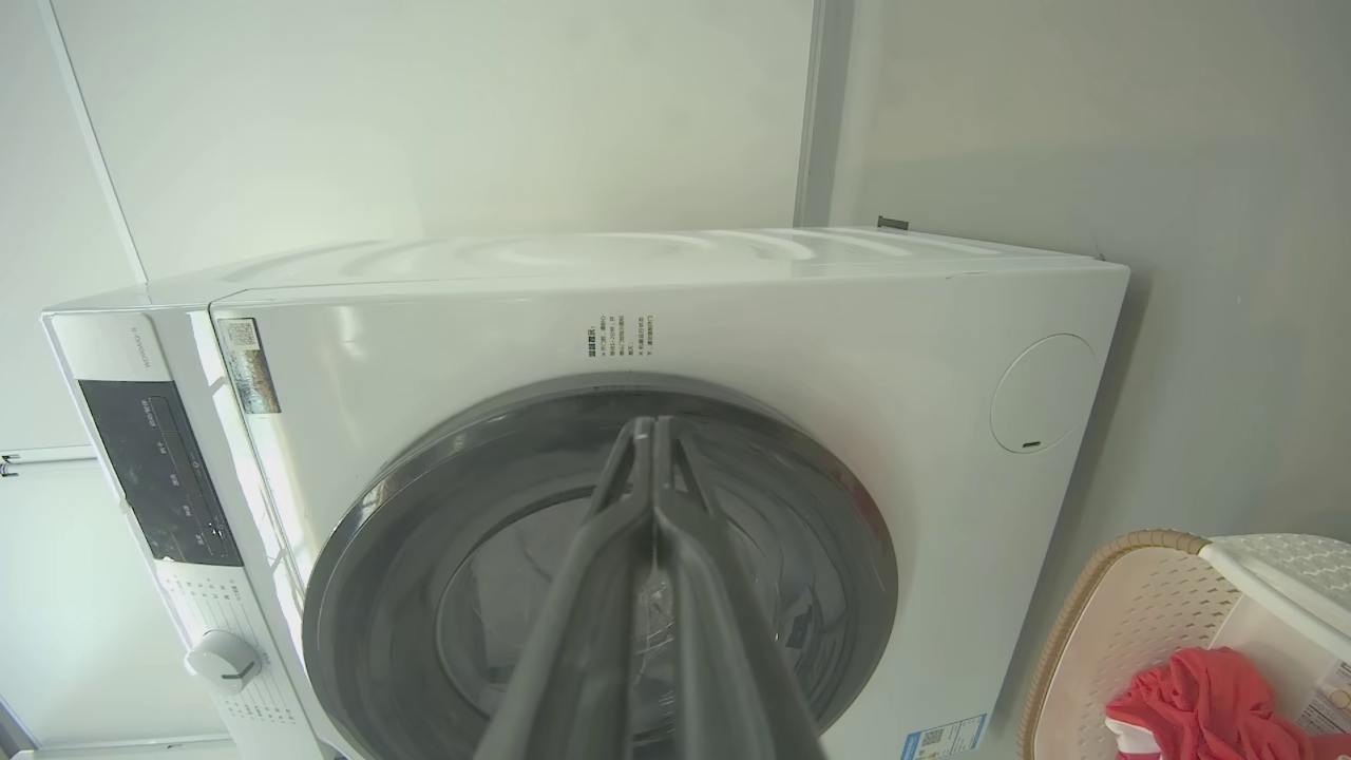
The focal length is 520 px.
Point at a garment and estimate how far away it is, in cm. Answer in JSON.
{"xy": [1198, 700], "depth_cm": 34.6}
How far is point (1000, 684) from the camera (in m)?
0.607
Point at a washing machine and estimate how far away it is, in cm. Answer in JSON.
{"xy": [359, 402], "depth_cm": 36.8}
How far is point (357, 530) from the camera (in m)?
0.377
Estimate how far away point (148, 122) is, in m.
0.761
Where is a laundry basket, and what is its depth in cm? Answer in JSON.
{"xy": [1175, 592], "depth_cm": 36.1}
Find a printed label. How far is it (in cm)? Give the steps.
Pixel: (621, 334)
Edge pixels: (587, 335), (654, 335)
Span in the image = 654 - 587 = 67 px
Real span ≈ 4.9 cm
Distance = focal length * real span / span in the image = 520 * 4.9 / 67 = 38.0 cm
